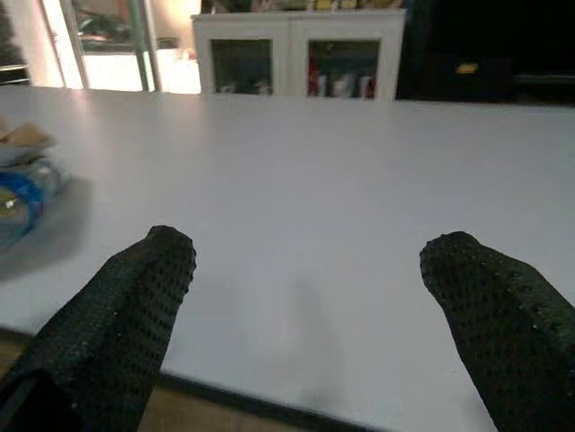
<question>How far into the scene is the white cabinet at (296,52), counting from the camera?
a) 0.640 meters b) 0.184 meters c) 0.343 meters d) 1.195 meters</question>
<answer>d</answer>
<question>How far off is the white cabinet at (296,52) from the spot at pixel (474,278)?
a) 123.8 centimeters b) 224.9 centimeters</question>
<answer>a</answer>
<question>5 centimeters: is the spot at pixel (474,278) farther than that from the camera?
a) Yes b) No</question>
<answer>a</answer>
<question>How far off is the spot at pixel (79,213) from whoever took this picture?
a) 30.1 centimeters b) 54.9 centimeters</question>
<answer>a</answer>
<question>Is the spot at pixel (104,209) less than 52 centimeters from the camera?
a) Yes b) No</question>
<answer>a</answer>
